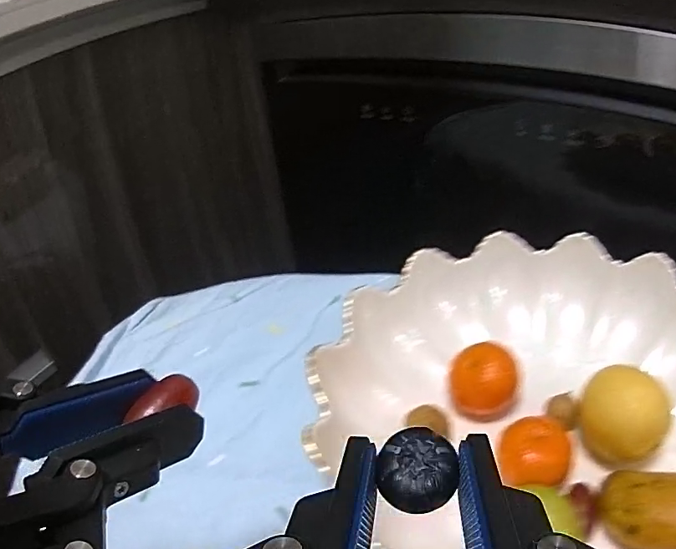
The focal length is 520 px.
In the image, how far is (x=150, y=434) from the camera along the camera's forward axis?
133mm

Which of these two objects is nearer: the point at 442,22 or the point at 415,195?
the point at 442,22

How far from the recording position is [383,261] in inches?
27.49

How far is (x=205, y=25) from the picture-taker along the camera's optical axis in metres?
0.614

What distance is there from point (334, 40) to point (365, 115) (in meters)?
0.099

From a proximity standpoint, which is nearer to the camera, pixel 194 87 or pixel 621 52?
pixel 621 52

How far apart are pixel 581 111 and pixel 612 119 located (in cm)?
3.1

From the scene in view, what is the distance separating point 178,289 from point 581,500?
600mm

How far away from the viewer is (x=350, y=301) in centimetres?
33.3

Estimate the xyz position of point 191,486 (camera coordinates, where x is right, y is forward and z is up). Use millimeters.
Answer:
(-99, 304, -133)

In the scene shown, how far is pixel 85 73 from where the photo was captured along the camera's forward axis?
0.509 metres

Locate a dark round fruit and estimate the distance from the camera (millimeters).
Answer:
(418, 470), 110 millimeters

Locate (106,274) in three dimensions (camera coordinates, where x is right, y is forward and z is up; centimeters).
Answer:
(-29.3, 60.5, 0.5)

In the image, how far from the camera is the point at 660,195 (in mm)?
411

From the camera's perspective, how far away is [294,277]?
0.495 metres

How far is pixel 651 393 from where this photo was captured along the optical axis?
0.769ft

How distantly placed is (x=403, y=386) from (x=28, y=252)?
44.9cm
